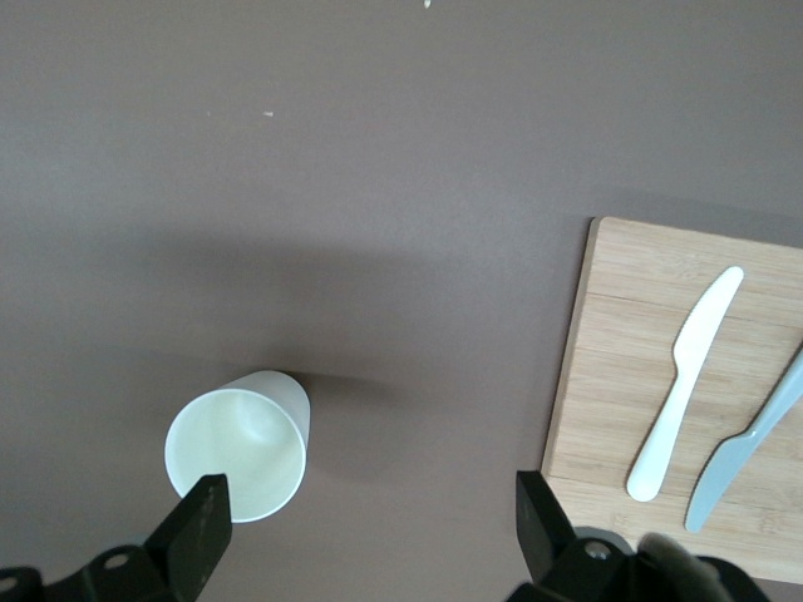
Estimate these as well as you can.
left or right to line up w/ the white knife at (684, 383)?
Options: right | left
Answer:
right
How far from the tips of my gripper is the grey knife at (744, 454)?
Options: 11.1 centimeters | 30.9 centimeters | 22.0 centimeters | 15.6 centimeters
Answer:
30.9 centimeters
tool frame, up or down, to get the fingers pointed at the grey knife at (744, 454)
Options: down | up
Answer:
down
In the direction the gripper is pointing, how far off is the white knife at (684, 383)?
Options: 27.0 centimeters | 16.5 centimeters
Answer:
16.5 centimeters
